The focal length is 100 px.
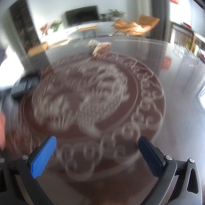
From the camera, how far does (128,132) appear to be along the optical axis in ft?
0.43

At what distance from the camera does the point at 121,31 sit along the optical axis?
144.3 cm

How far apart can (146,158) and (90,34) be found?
2.77 metres

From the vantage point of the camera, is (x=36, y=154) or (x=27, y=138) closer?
(x=36, y=154)

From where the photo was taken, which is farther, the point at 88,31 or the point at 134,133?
the point at 88,31

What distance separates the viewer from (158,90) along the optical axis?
6.96 inches

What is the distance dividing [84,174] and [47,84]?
0.707ft

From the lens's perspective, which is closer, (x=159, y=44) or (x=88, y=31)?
(x=159, y=44)

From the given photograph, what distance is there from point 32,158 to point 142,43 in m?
0.51

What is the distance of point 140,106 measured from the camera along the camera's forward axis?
0.16 metres

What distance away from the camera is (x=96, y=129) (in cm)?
13.8

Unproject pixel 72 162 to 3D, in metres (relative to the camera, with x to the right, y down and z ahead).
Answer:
(-0.039, 0.080, 0.108)

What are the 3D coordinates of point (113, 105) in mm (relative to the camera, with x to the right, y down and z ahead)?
(18, 5, 162)

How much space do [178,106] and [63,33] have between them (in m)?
2.99

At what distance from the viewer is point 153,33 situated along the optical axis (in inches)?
69.45

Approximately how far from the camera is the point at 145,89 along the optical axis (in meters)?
0.18

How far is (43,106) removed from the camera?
0.17 metres
